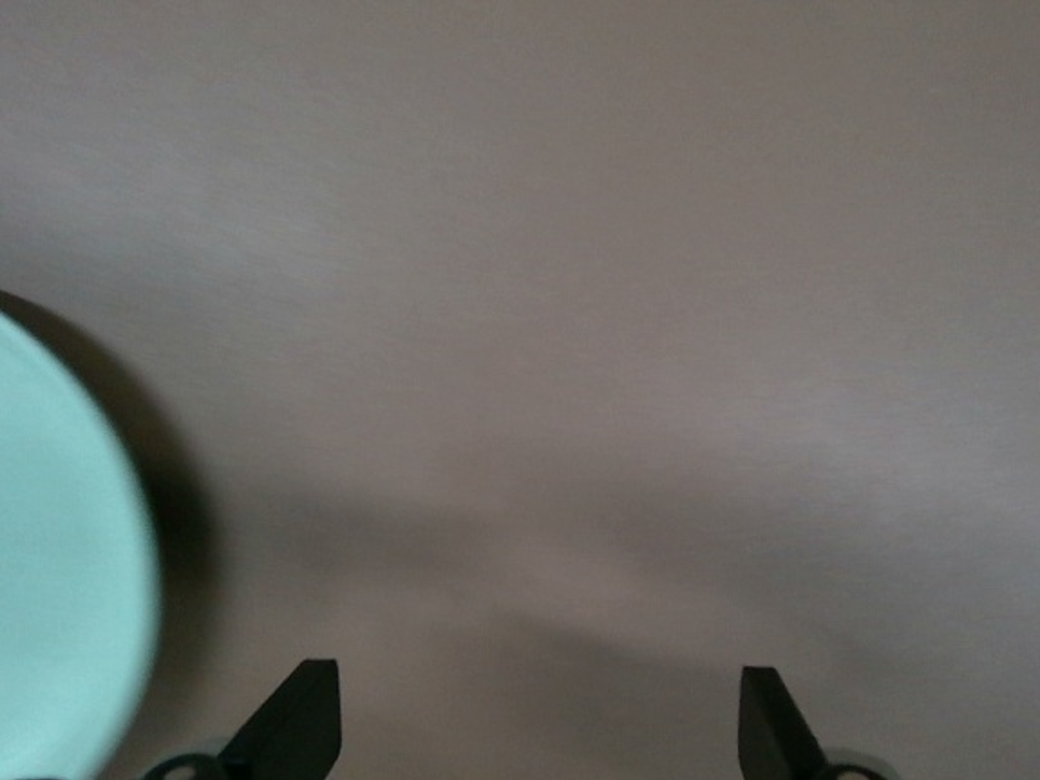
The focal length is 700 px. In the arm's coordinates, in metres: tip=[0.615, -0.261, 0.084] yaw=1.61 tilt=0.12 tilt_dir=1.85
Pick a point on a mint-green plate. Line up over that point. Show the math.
Mint-green plate: pixel (78, 552)
Going straight down, the gripper lands at: (527, 603)
Error right in the picture ~ -0.145 m
Error up in the picture ~ 0.026 m
Picture right, in the arm's axes = (cos(yaw), sin(yaw)) = (cos(1.61), sin(1.61)) = (-0.039, 0.999)
Picture up, in the arm's axes = (-sin(yaw), cos(yaw)) = (-0.999, -0.039)
Move = error right * picture right + error up * picture up = -0.145 * (-0.039, 0.999) + 0.026 * (-0.999, -0.039) = (-0.020, -0.146) m
New position = tip + move = (0.615, -0.261) + (-0.020, -0.146) = (0.595, -0.407) m
Distance to move = sqrt((-0.020)**2 + (-0.146)**2) = 0.147 m
Lined up already (within 0.02 m)? 0.147 >= 0.02, so no
